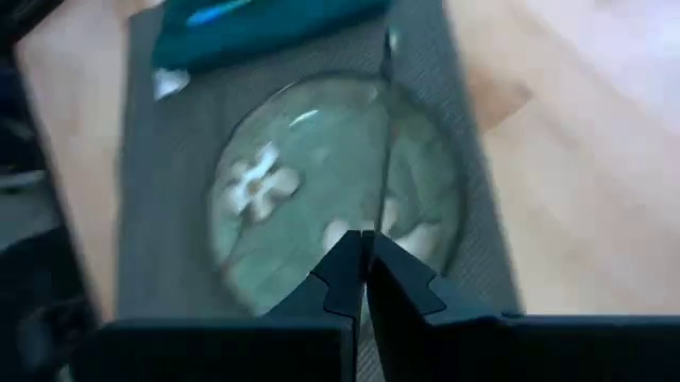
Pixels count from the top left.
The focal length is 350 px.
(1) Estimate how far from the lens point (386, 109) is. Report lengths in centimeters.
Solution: That's 29.2 cm.
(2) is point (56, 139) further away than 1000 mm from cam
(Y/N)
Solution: N
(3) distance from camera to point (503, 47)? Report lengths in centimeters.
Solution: I'd say 27.8 cm.
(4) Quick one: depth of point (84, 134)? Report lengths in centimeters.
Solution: Somewhere near 41.7 cm.
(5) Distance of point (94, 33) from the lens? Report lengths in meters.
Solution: I'd say 0.453 m.
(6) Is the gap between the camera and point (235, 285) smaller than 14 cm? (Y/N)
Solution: N
